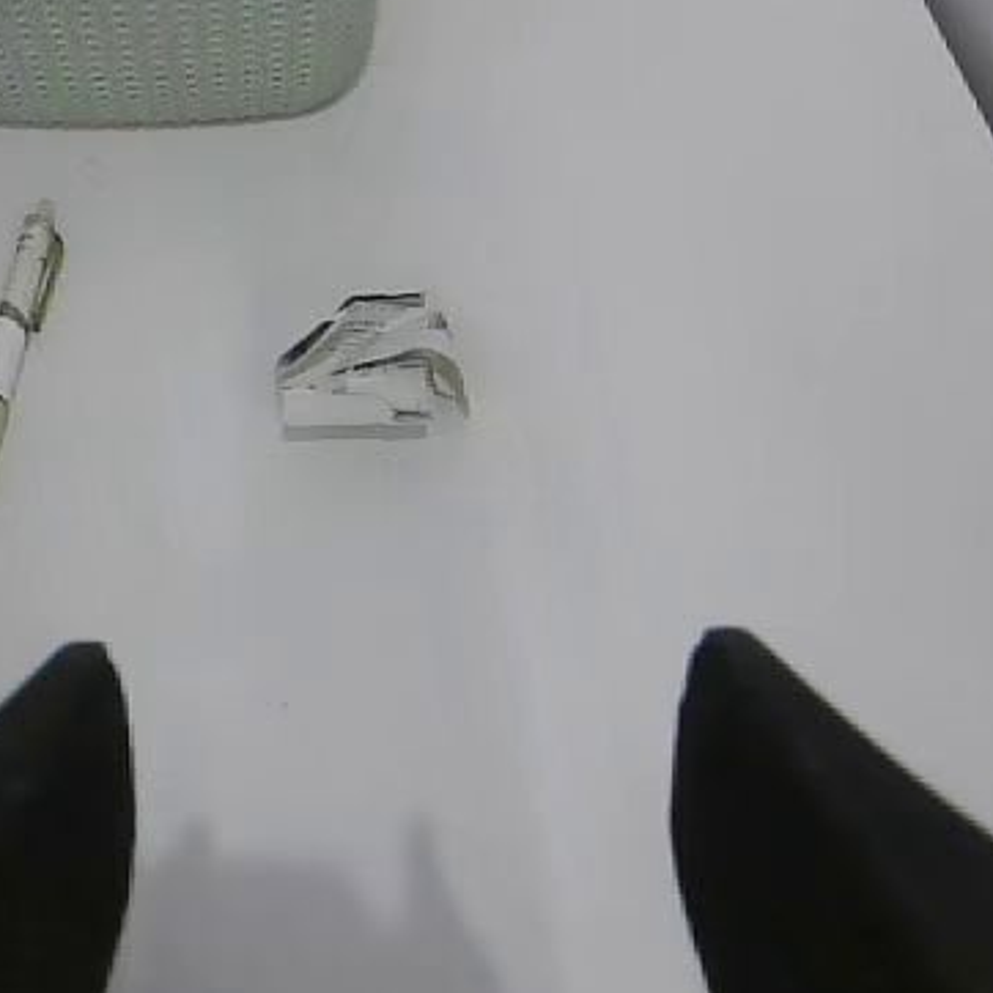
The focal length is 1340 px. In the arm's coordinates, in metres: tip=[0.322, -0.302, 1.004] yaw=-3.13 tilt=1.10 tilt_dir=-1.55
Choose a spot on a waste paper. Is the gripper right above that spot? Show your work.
Waste paper: at (374, 371)
Going straight down, the gripper lands: below the picture
Offset right in the picture ≈ -0.008 m
Offset up in the picture ≈ 0.235 m
Picture right, in the arm's axes = (cos(yaw), sin(yaw)) = (cos(-3.13), sin(-3.13)) = (-1.000, -0.012)
Picture up, in the arm's axes = (-sin(yaw), cos(yaw)) = (0.012, -1.000)
Move = offset right × picture right + offset up × picture up = -0.008 × (-1.000, -0.012) + 0.235 × (0.012, -1.000) = (0.011, -0.235) m
Goal = tip + move = (0.322, -0.302) + (0.011, -0.235) = (0.333, -0.537) m
Length of the move = √(0.011² + (-0.235)²) = 0.235 m
Lined up (within 0.02 m)? 0.235 ≥ 0.02, so no
